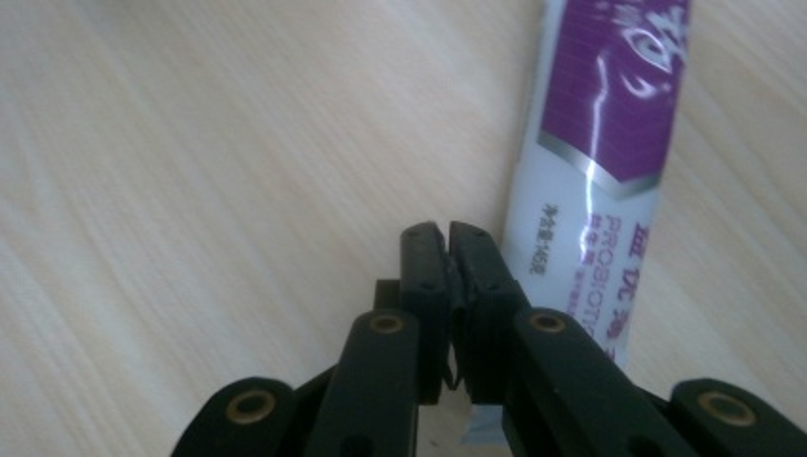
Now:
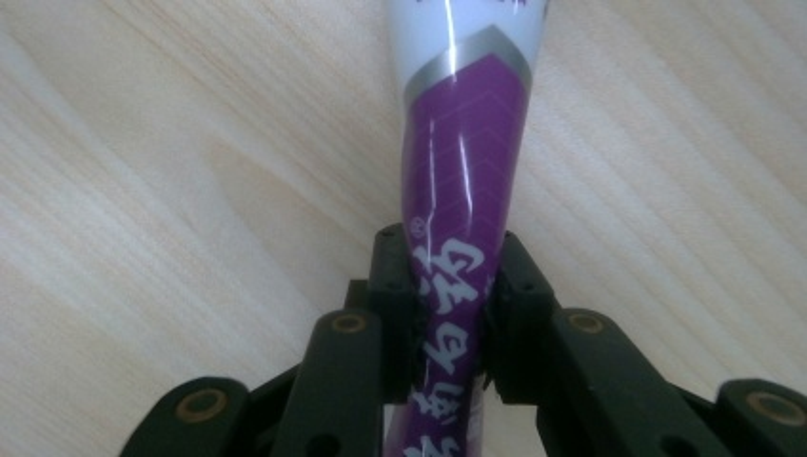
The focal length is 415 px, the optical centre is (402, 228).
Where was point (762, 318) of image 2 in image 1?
out of view
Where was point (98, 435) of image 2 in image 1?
[353, 162]
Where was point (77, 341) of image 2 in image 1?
[372, 60]
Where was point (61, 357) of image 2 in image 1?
[352, 73]
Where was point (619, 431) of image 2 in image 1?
on the gripper
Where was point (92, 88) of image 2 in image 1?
out of view
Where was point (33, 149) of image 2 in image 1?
out of view
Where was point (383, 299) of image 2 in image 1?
on the gripper
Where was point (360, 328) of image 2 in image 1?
on the gripper
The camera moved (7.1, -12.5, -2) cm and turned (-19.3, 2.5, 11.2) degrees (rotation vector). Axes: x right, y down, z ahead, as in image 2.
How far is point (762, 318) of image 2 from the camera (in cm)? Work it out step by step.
Match in image 1: out of view, so can't triangulate
Depth ≈ 12.0 cm
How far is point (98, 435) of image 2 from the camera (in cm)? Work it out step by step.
Match in image 1: (353, 162)
Lens distortion: small
With the camera's turn undone = (353, 162) rotated by (19.3, -2.5, -11.2) degrees = (299, 19)
Parallax in y = 19 - 435 = -416 px
Pixels from centre = 19 - 228 = -209 px
Depth = (focal length * move down - pixels from centre * move ahead) / parallax = (415 * (-12.5) - (-209) * (-2)) / (-416) = (-5187.5 - 418) / (-416) = -5605.5 / (-416) = 13.5 cm
